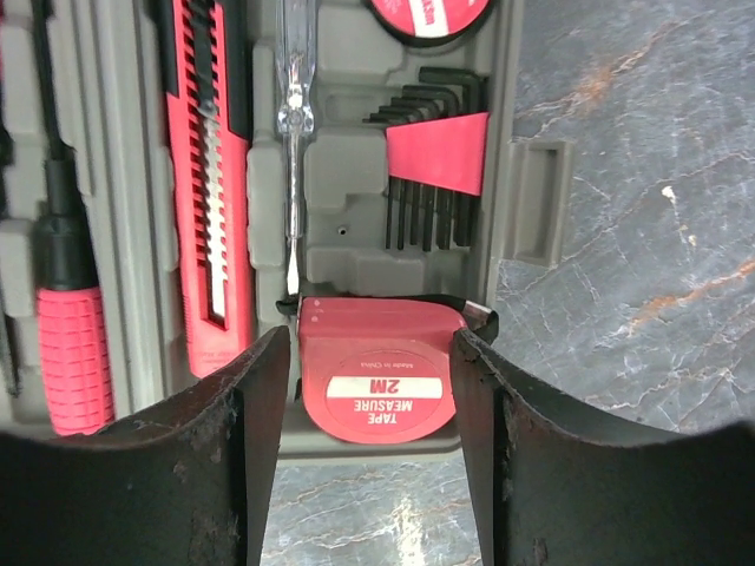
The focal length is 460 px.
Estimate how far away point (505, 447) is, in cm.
8.9
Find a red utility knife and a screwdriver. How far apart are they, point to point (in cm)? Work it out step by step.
Red utility knife: pixel (203, 34), depth ~ 14.0 cm
Screwdriver: pixel (69, 300), depth ~ 15.0 cm
Gap in the image plane ~ 9.5 cm
Depth gap = 15.0 - 14.0 = 1.0 cm
Distance = sqrt(gap in the image plane**2 + depth gap**2) = sqrt(9.5**2 + 1.0**2) = 9.6 cm
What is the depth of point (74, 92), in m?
0.137
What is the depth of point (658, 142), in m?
0.187
